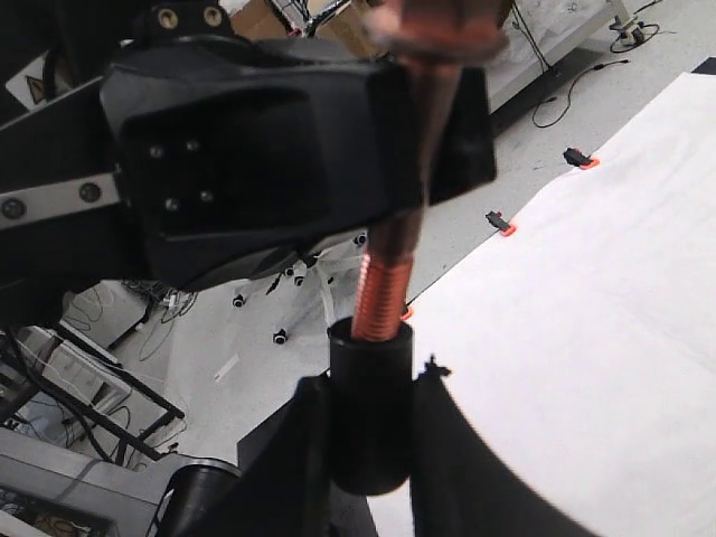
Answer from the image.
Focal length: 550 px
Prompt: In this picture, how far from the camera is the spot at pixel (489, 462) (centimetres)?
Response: 8.2 centimetres

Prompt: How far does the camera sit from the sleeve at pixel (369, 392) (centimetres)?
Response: 10.4 centimetres

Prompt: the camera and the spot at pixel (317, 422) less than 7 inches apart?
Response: Yes

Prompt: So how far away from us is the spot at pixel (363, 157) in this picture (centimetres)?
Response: 8.8 centimetres

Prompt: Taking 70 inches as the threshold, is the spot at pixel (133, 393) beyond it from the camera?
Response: Yes

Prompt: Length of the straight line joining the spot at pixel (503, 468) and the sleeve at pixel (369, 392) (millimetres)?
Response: 30 millimetres

